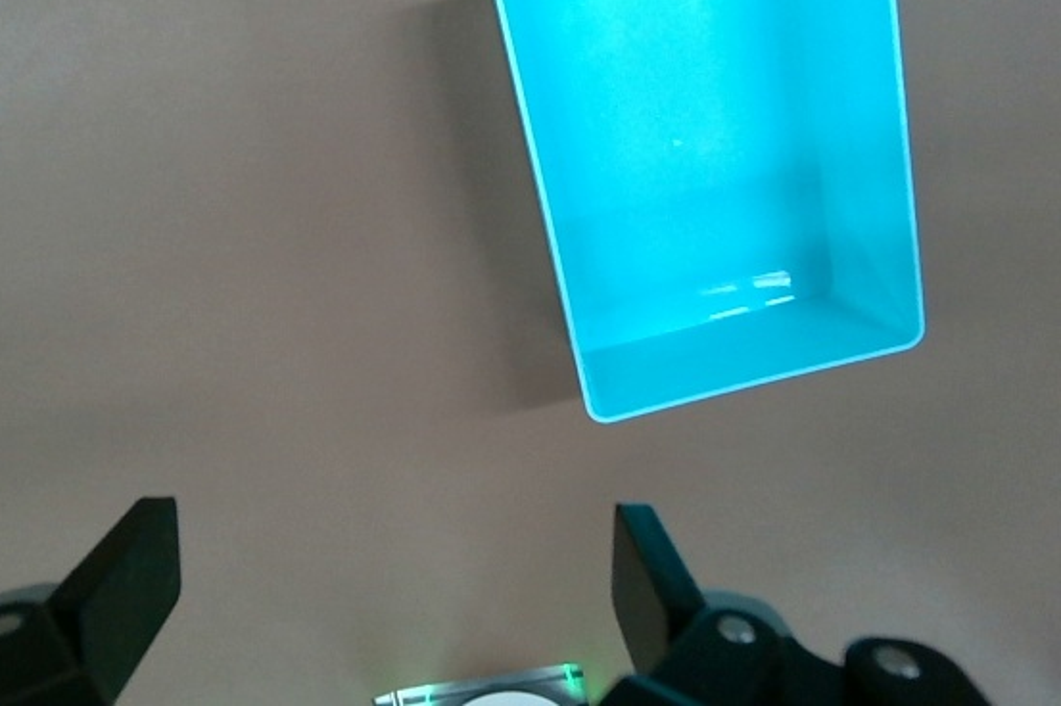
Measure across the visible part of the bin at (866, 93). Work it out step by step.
True span ≈ 25.1 cm
Edges: (537, 185), (904, 102)
Apparent span = √((904 - 537)² + (185 - 102)²) = 376 px
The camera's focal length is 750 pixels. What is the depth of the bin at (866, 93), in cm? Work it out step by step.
Depth = focal length × true span / apparent span = 750 × 25.1 / 376 = 50.1 cm
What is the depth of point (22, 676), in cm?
9.5
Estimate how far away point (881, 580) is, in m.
0.674
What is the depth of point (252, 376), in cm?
60.7
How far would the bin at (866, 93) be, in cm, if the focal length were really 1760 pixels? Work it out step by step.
Depth = focal length × true span / apparent span = 1760 × 25.1 / 376 = 117.5 cm
